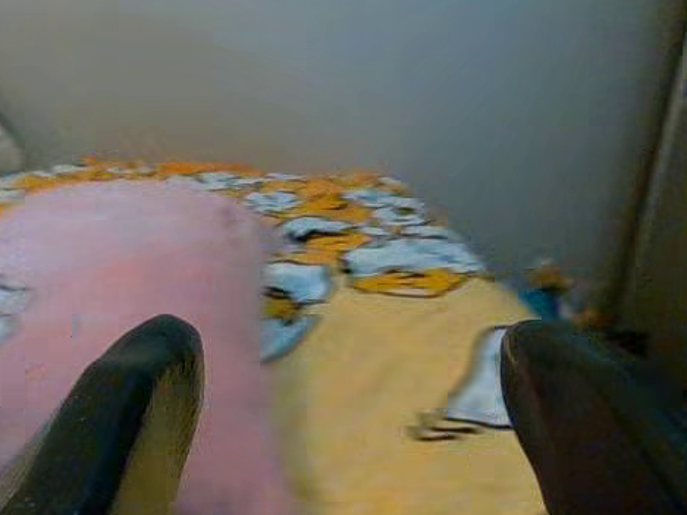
- the depth at pixel (382, 461)?
- 0.357 meters
- Determine the distance from pixel (289, 213) to pixel (460, 489).
- 0.641 meters
- i need the depth for pixel (2, 373)
- 0.251 meters
- How much distance separates the camera from pixel (289, 213)?
- 0.927 meters
- Pick the farther one: pixel (457, 374) or pixel (298, 421).
- Pixel (457, 374)
- Can you tell how far pixel (300, 402) is from the camera?
- 0.411 meters
- depth of pixel (460, 489)
- 0.337 meters
